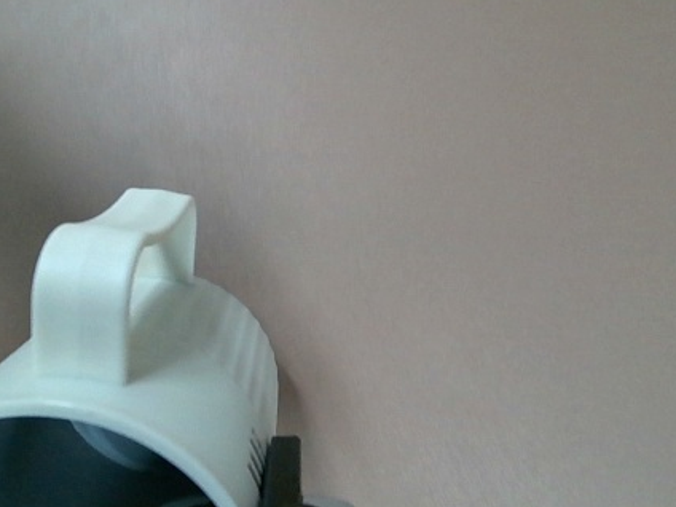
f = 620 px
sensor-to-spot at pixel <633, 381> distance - 23 cm
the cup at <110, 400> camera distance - 12 cm
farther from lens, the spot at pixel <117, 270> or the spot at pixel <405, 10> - The spot at pixel <405, 10>
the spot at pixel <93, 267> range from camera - 12 cm
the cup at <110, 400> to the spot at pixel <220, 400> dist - 3 cm
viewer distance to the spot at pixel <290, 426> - 22 cm
